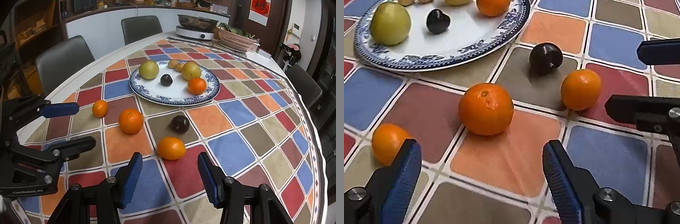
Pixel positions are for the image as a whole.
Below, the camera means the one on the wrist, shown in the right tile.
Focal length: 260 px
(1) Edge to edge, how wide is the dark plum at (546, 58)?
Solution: 1.3 in
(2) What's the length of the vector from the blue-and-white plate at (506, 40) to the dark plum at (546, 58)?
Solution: 1.8 in
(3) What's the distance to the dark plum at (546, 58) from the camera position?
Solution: 8.7 in
